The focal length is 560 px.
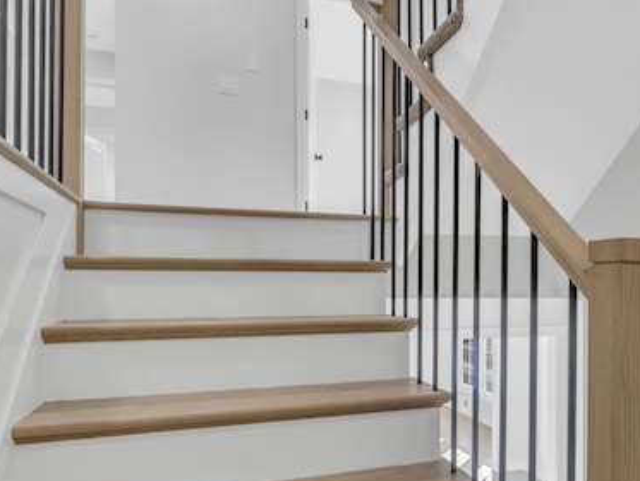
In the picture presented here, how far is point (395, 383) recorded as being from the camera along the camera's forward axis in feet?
5.42

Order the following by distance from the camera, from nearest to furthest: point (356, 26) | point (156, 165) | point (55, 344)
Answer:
point (55, 344), point (156, 165), point (356, 26)

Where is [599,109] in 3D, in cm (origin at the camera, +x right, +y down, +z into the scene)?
(102, -48, 199)

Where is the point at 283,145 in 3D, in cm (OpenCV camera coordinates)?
(-23, -64, 391)

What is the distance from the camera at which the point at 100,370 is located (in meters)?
1.52

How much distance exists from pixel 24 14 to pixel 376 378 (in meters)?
1.45

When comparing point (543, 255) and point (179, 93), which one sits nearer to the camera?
point (543, 255)

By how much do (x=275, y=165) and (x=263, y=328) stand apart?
2.41 metres

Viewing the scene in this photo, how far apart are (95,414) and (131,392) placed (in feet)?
0.58

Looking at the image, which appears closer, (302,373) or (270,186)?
(302,373)

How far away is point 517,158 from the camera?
2.28 m

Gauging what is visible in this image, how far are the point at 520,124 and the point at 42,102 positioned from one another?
161 centimetres

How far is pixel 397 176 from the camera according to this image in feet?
7.41

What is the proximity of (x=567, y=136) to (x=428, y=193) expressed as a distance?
59 centimetres

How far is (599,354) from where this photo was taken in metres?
0.86

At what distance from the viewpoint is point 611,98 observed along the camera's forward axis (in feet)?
6.38

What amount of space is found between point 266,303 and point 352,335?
0.32 metres

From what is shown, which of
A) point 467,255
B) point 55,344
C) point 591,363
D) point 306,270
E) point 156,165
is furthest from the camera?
point 156,165

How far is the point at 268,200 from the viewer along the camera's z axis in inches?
152

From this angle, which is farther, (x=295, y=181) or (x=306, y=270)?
(x=295, y=181)

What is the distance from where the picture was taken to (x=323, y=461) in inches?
56.2

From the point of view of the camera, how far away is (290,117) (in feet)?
12.9

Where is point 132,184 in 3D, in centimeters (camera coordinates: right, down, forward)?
(-116, -34, 369)
